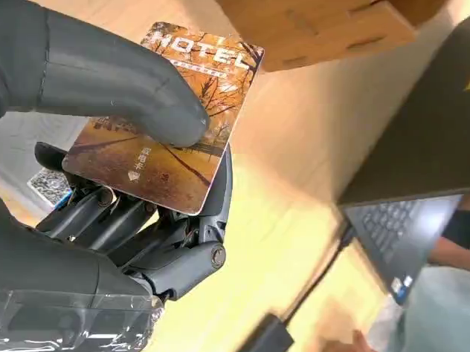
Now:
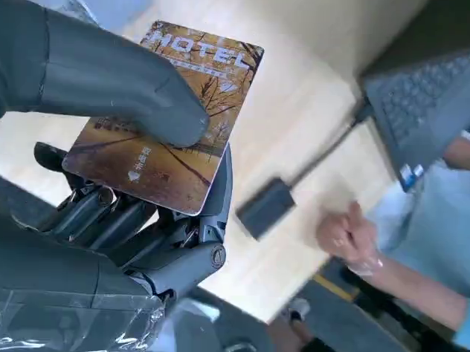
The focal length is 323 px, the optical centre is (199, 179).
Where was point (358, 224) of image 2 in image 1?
out of view
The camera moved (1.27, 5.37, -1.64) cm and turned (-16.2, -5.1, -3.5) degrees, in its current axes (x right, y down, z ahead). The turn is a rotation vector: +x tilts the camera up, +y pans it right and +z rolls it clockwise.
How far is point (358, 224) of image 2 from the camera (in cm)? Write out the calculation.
In image 1: out of view, so can't triangulate
Depth by eye ≈ 43.7 cm
